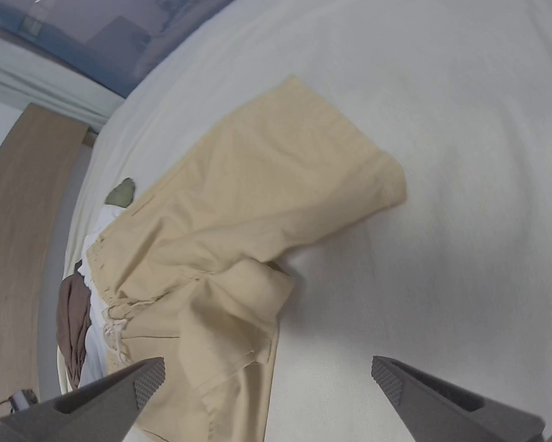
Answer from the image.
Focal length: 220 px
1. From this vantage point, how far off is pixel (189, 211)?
0.276 m
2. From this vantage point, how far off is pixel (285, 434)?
0.132 m
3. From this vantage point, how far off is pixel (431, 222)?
0.141 m
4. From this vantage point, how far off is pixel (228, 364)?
0.130 m
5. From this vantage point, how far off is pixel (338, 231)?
0.180 m
